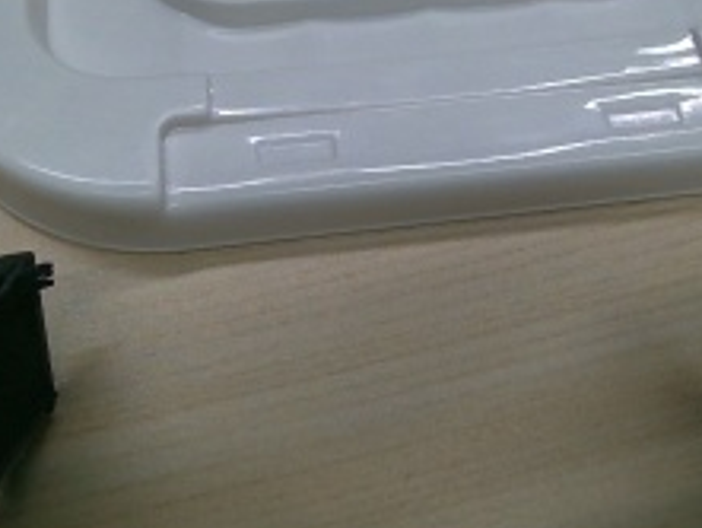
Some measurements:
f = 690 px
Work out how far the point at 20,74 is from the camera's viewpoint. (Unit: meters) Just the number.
0.104
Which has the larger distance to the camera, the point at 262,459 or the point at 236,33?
point at 236,33
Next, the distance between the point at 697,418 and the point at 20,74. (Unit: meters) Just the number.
0.112
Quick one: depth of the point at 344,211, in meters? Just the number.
0.103
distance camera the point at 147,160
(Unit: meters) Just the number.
0.099
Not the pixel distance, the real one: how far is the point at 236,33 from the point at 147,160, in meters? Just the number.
0.032
